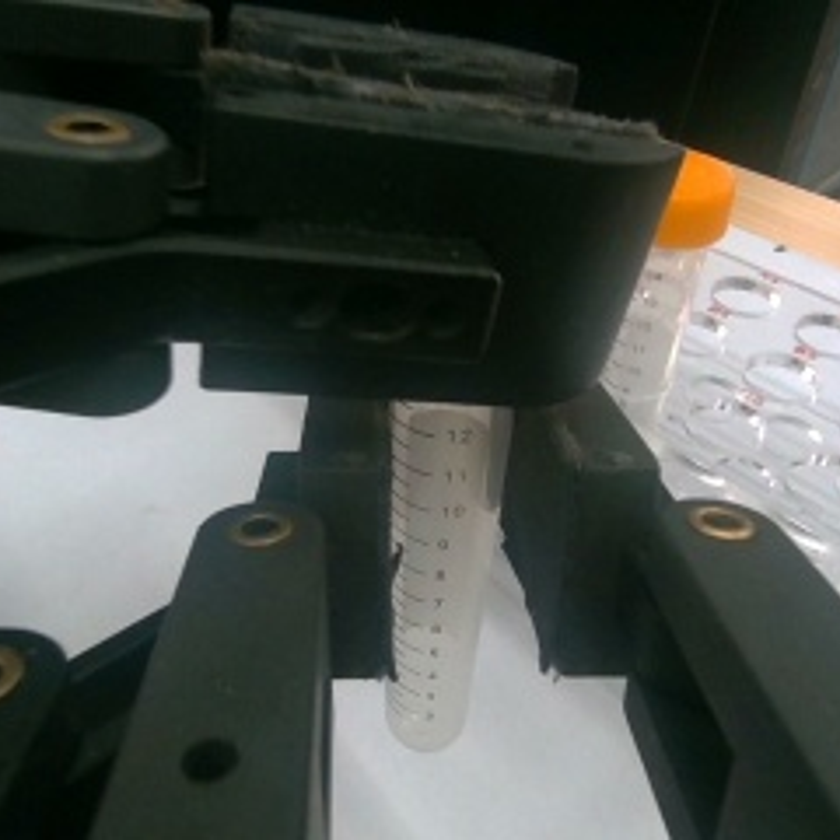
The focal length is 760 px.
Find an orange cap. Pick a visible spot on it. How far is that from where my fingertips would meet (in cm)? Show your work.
Where the fingertips would meet: at (451, 464), depth ~ 11.2 cm
Orange cap: at (698, 211), depth ~ 14.1 cm
Forward = object depth - fingertip depth = 14.1 - 11.2 = 2.9 cm
Right of the fingertips ~ 4.8 cm
Down from the fingertips ~ -4.5 cm
Straight-line distance = sqrt(forward**2 + right**2 + down**2) = sqrt(2.9**2 + 4.8**2 + (-4.5)**2) = 7.2 cm
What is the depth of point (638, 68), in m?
1.23
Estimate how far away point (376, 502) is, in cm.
8.6
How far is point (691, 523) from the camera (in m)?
0.08
